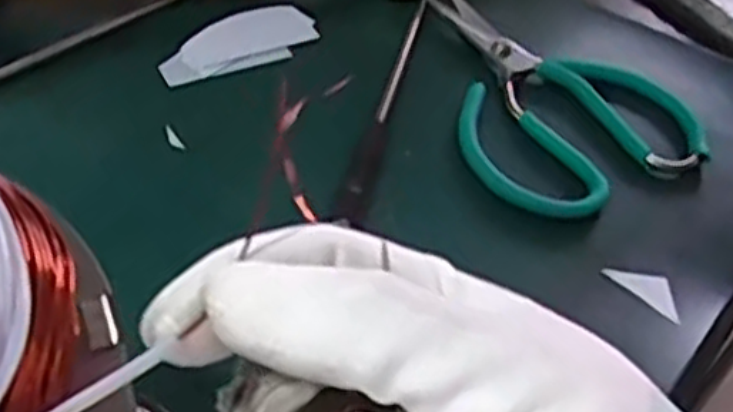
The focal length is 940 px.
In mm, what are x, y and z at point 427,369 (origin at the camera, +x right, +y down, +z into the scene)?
(11, 30, 170)

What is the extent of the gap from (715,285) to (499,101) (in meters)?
0.14

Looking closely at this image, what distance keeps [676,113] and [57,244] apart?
384mm

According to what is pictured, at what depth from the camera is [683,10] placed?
23.17 inches

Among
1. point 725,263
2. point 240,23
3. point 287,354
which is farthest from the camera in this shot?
point 240,23

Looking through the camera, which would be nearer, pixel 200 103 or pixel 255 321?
pixel 255 321

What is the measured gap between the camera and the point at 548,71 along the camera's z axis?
51.2cm

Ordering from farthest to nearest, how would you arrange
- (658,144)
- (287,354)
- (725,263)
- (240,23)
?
(240,23) → (658,144) → (725,263) → (287,354)

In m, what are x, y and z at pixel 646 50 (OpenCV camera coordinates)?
(0.167, -0.092, 0.562)

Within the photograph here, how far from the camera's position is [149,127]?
465 mm

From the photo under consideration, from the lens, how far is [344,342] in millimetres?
170

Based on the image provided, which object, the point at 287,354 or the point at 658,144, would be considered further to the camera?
the point at 658,144

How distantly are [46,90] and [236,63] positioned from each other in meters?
0.10

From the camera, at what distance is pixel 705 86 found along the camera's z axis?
1.752 ft

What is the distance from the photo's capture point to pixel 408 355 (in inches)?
6.69

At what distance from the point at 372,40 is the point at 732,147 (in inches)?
8.04

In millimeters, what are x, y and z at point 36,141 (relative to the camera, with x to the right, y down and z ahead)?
(-163, -32, 462)

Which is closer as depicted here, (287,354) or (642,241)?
(287,354)

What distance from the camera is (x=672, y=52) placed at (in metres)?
0.56

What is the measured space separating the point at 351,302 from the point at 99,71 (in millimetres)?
375

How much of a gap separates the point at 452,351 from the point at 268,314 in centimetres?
3.4

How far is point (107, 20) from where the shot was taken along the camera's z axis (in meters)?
0.54

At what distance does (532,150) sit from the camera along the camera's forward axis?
472 mm
